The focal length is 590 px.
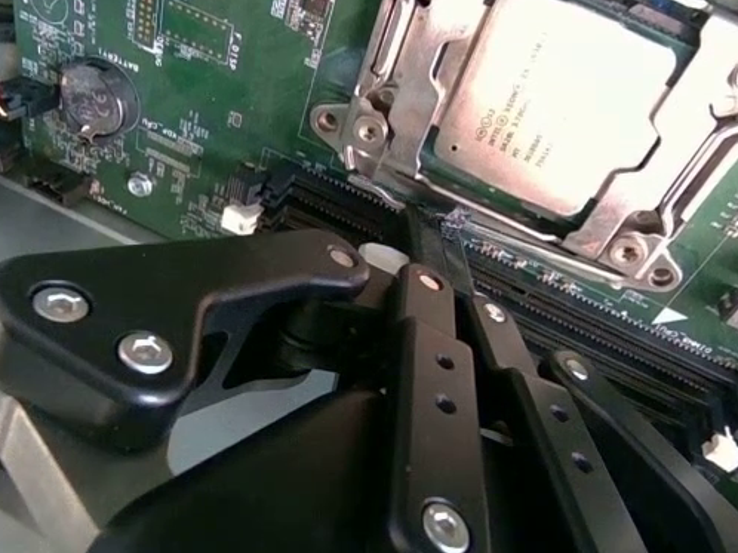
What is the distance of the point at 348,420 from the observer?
82 millimetres

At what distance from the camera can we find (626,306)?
0.508ft

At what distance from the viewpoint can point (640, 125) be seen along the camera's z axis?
12.3cm

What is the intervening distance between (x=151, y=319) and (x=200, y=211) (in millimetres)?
111

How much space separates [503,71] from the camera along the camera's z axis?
125 millimetres

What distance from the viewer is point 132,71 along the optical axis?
0.164m

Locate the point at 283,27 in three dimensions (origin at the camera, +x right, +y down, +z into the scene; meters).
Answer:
(-0.021, -0.061, 0.143)

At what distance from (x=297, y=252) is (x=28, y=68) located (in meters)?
0.125

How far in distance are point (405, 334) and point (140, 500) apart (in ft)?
0.159

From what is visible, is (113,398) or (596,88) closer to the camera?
(113,398)

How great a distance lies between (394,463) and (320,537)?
0.46 inches

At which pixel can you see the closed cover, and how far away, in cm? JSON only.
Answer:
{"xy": [420, 73], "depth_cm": 13.1}

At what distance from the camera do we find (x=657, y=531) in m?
0.092

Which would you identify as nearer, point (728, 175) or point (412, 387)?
point (412, 387)

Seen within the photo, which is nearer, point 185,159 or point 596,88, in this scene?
point 596,88

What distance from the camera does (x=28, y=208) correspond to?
19.0 cm

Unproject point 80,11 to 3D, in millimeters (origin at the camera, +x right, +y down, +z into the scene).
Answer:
(-78, -72, 159)

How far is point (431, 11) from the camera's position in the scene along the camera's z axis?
12.3 centimetres
